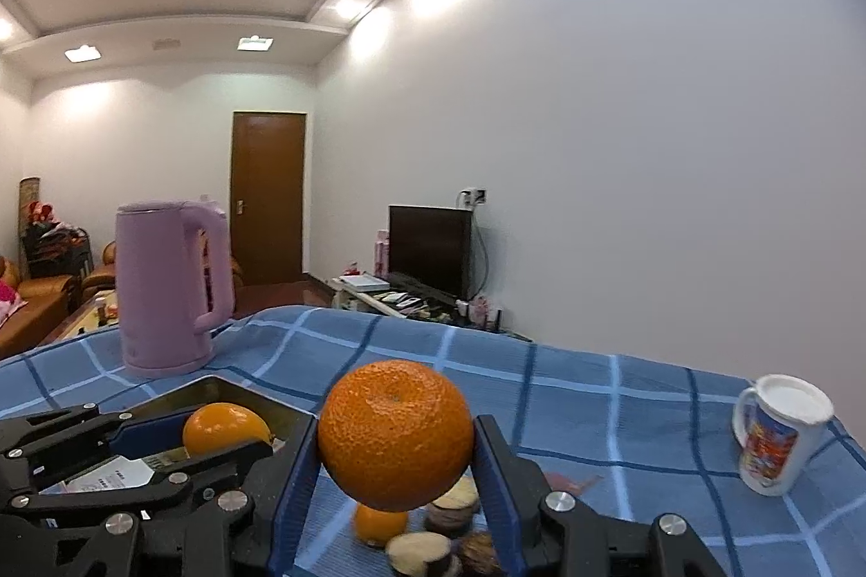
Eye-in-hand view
- Rotate the picture so its right edge becomes the top. Is the bigger mandarin at (396, 430) now below or above the smooth orange at (214, 426)?
= above
- Suppose a sound pulse were emitted from the camera. Which would it hit sooner, the smooth orange at (214, 426) or the bigger mandarin at (396, 430)?
= the bigger mandarin
- Does a push to the left in the image carry the smooth orange at (214, 426) away from or toward the bigger mandarin at (396, 430)?
= away from
